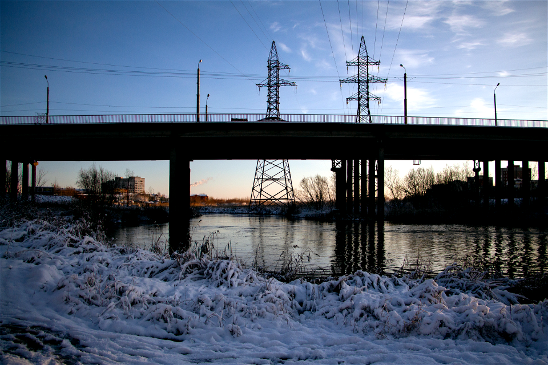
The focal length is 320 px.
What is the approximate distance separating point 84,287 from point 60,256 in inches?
89.1

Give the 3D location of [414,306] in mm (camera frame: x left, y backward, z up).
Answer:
(-2368, -5484, -2098)

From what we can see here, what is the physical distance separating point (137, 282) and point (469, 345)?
5815mm

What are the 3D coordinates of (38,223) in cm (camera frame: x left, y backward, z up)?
(806, -1112, -140)

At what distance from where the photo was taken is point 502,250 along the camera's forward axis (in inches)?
567

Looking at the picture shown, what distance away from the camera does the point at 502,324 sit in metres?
4.76

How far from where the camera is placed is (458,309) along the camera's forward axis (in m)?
5.34

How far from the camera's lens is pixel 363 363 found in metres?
4.16

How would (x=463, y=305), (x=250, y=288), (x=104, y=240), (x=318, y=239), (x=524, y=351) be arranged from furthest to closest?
1. (x=318, y=239)
2. (x=104, y=240)
3. (x=250, y=288)
4. (x=463, y=305)
5. (x=524, y=351)

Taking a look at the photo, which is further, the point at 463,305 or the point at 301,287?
the point at 301,287

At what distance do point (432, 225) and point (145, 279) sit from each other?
92.5 feet

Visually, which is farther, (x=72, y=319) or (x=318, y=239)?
(x=318, y=239)

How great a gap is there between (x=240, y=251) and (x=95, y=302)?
29.3 ft

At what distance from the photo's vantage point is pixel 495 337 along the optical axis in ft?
15.5

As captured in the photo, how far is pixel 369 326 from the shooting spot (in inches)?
204

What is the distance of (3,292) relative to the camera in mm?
5625

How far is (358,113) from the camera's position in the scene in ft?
123

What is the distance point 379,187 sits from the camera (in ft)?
102

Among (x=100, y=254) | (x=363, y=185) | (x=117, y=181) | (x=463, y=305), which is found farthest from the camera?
(x=117, y=181)

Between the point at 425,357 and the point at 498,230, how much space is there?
80.3 ft

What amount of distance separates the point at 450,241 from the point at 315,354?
53.4 ft

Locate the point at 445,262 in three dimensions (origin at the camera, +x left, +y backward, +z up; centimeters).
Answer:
(-616, -1165, -288)

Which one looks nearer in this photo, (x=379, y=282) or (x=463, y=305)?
(x=463, y=305)
